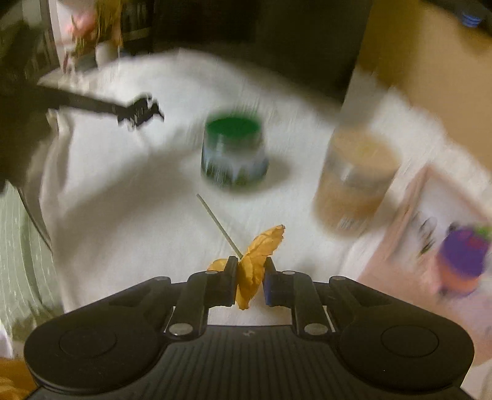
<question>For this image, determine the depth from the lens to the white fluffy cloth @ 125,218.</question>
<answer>Roughly 254mm.</answer>
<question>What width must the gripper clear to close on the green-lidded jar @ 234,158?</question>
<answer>72mm</answer>
